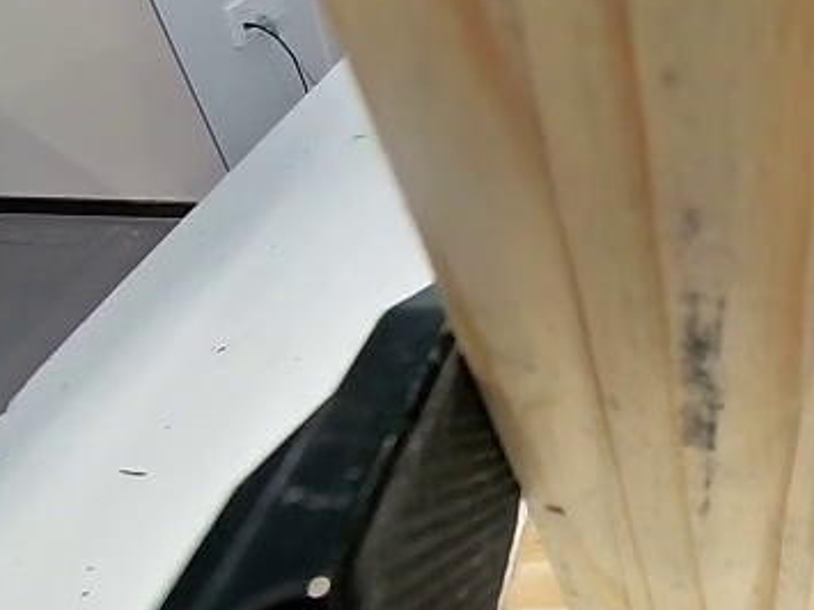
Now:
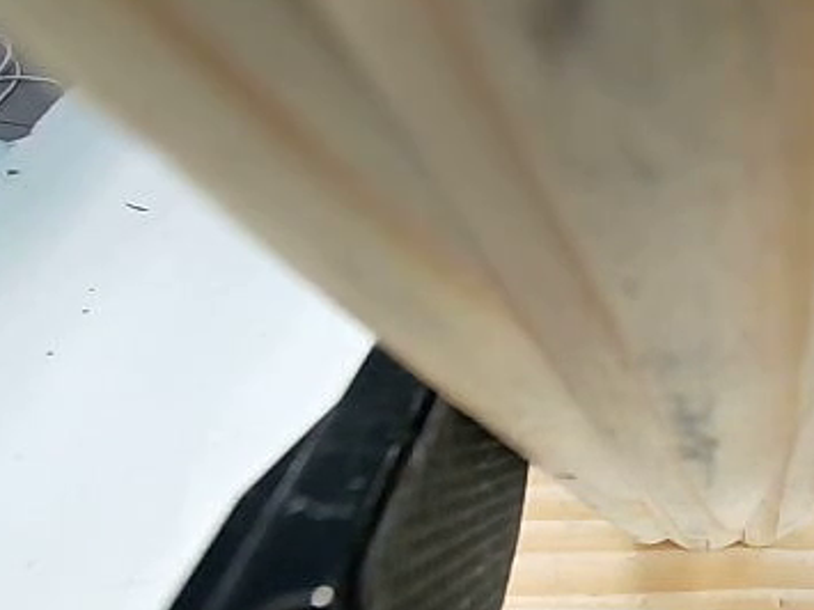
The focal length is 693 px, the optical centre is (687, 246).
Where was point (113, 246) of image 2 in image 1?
[101, 526]
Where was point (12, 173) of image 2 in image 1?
out of view
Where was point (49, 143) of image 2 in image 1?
[26, 425]
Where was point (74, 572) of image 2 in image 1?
out of view
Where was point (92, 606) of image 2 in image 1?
out of view
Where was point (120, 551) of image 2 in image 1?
out of view
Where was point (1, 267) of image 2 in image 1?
out of view
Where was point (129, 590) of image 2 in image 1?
out of view
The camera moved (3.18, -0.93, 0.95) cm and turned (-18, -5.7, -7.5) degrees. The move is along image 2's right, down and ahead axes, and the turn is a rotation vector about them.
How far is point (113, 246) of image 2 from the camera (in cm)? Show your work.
Same point in image 1: (101, 526)
Lens distortion: small
Corrected for the turn = (101, 526) rotated by (18, 5.7, 7.5) degrees = (223, 221)
Shift in x = 223 - 113 = 110 px
Pixels from centre = 223 - 687 = -464 px
Depth = (focal length × move right - pixels from centre × move ahead) / shift = (693 × 3.18 - (-464) × 0.95) / 110 = (2203.74 - (-440.8)) / 110 = 2644.54 / 110 = 24.0 cm
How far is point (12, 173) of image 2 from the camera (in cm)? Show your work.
Same point in image 1: out of view, so can't triangulate
Depth by eye ≈ 26.0 cm
